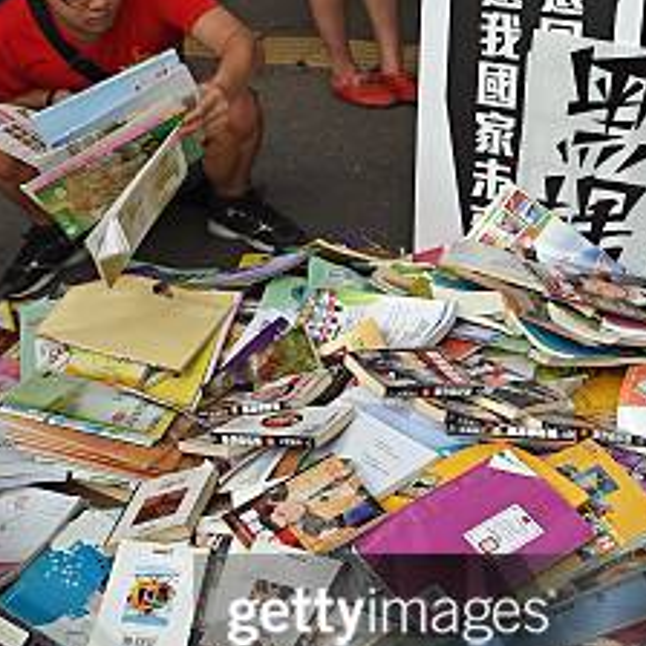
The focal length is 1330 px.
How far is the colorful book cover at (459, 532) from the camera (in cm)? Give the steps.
Endpoints: (382, 579), (556, 488)
Physical size ≈ 29.9 cm
Size in pixels = sqrt((556 - 382)^2 + (579 - 488)^2) = 196 px
Depth = focal length * physical size / size in pixels = 1330 * 29.9 / 196 = 202.9 cm
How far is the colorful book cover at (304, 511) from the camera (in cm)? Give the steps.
Endpoints: (241, 545), (360, 478)
Physical size ≈ 22.2 cm
Size in pixels = sqrt((360 - 241)^2 + (545 - 478)^2) = 137 px
Depth = focal length * physical size / size in pixels = 1330 * 22.2 / 137 = 215.5 cm
